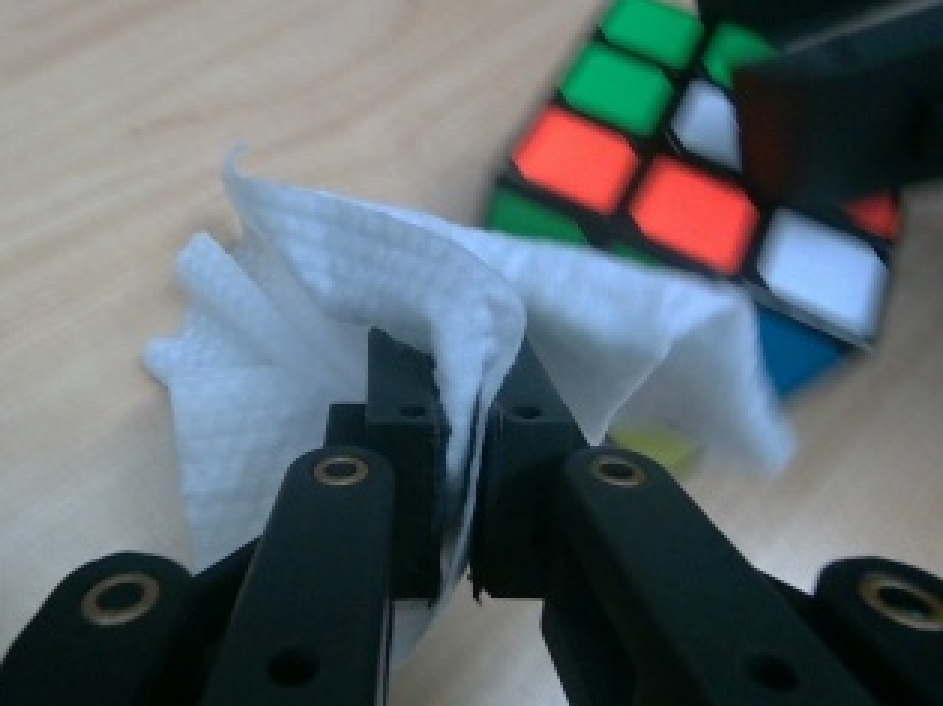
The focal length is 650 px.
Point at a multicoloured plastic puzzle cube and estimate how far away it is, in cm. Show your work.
Pixel: (672, 198)
Edges: (557, 91), (887, 280)
Size in the image = √((887 − 557)² + (280 − 91)²) = 380 px
True size ≈ 5.4 cm
Depth = focal length × true size / size in the image = 650 × 5.4 / 380 = 9.2 cm
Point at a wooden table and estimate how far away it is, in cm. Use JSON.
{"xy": [16, 154], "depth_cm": 16.5}
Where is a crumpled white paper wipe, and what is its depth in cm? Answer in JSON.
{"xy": [345, 333], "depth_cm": 10.0}
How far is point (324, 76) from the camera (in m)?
0.184
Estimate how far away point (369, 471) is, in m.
0.068
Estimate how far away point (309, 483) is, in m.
0.067
